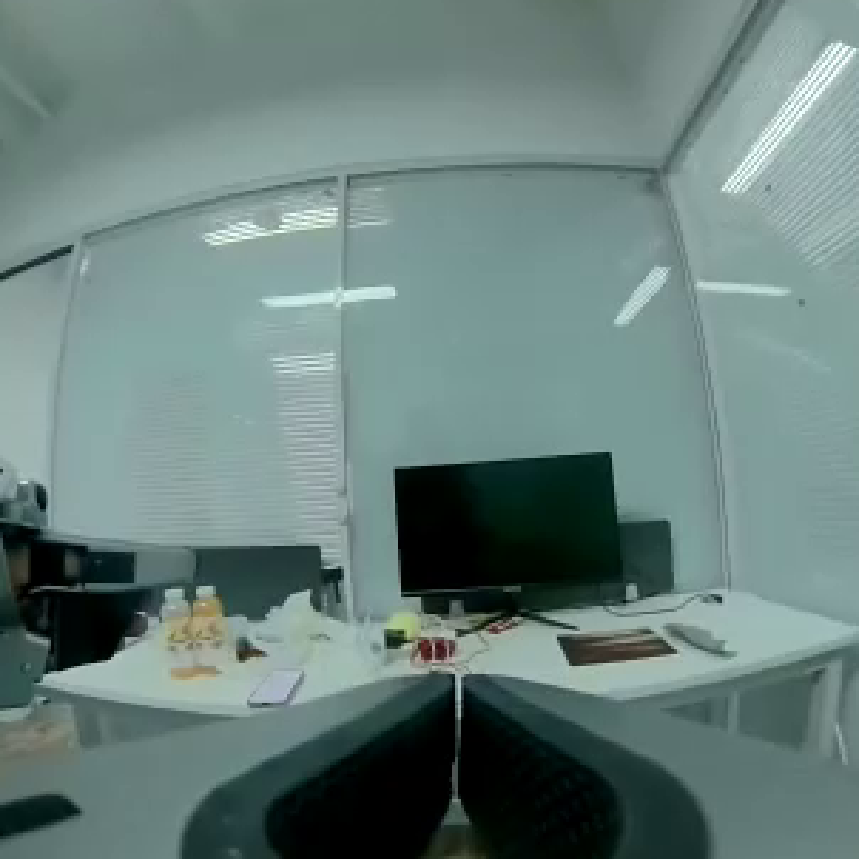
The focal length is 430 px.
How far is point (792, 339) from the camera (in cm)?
94.9
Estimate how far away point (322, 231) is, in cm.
145.9
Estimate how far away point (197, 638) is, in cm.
85.6
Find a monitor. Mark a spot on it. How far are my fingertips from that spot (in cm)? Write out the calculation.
Where the fingertips would meet: pixel (425, 674), depth ~ 10.7 cm
Monitor: pixel (507, 527), depth ~ 117.3 cm
Forward = object depth - fingertip depth = 117.3 - 10.7 = 106.6 cm
Right of the fingertips ~ 16.2 cm
Down from the fingertips ~ 9.9 cm
Total distance = sqrt(forward**2 + right**2 + down**2) = sqrt(106.6**2 + 16.2**2 + 9.9**2) = 108.3 cm
